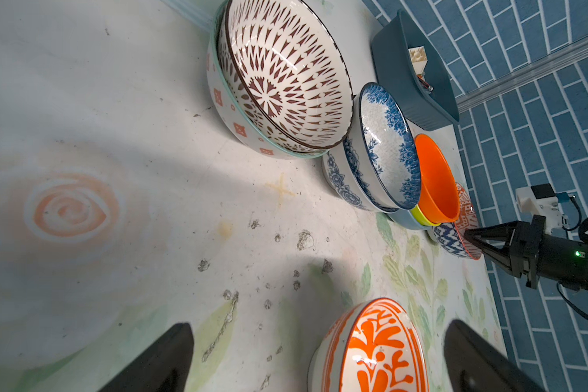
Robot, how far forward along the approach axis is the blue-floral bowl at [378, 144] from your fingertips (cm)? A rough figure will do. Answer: 23cm or so.
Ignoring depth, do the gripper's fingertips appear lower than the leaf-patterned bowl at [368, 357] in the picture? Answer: No.
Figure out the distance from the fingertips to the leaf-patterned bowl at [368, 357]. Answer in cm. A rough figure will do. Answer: The gap is 18cm.
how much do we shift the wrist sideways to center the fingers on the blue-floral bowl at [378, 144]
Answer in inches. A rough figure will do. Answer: Approximately 3in to the right.
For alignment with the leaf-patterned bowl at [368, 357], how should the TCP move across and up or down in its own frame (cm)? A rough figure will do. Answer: It's 5cm to the right and 15cm down.
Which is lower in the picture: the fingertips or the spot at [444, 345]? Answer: The spot at [444, 345] is lower in the picture.
